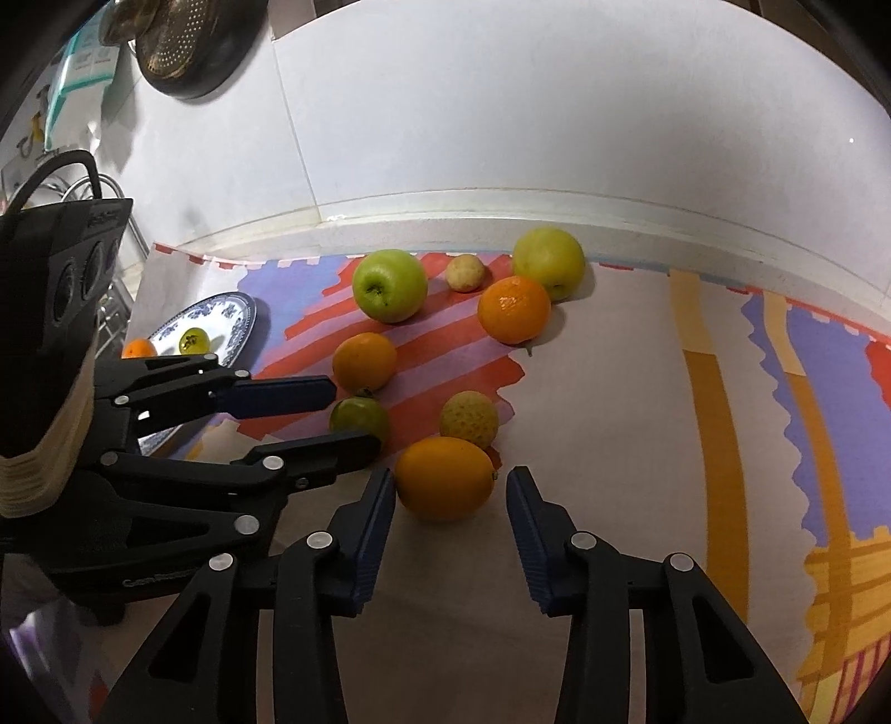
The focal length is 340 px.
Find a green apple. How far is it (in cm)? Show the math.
Position in the image: (388, 280)
Edge pixels: (389, 249), (389, 323)
Apparent span = 323 - 249 = 74 px
True span ~ 4.7 cm
Depth = focal length * true span / apparent span = 340 * 4.7 / 74 = 21.6 cm
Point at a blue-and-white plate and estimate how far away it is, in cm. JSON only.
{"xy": [227, 315], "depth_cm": 26.8}
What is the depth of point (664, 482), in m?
0.124
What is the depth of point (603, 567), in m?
0.064
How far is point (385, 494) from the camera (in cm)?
10.1
